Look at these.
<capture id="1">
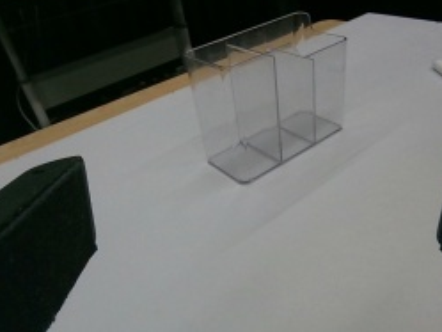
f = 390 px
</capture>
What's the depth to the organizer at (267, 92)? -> Around 29.4cm.
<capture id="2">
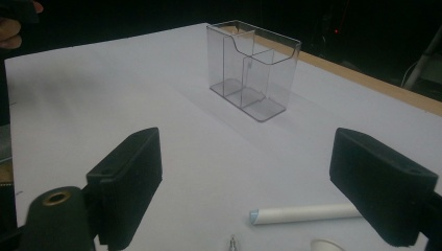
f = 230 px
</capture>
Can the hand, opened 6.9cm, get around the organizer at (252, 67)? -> No.
